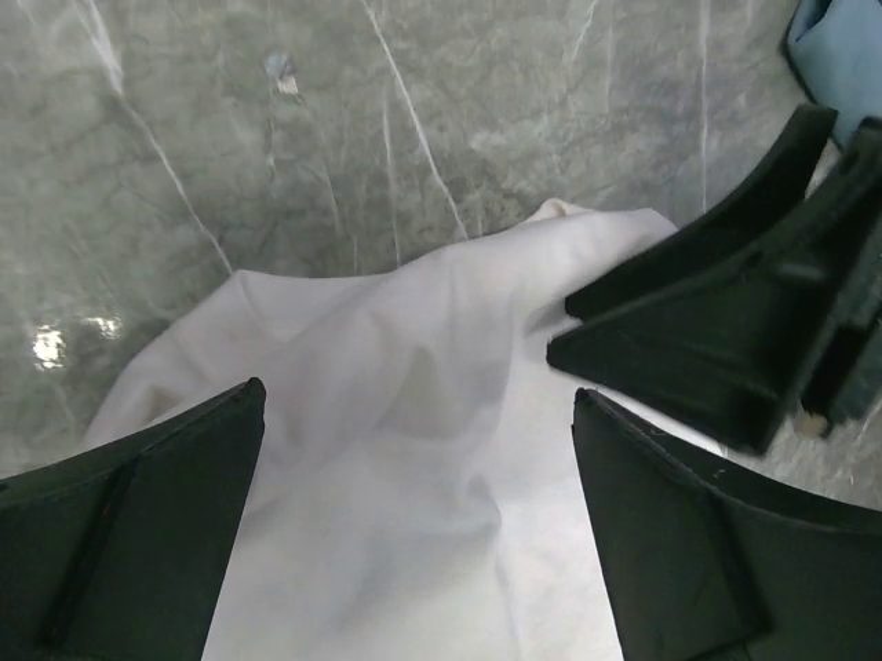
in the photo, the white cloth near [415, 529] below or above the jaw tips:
below
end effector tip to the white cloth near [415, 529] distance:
109 mm
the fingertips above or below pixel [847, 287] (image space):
below
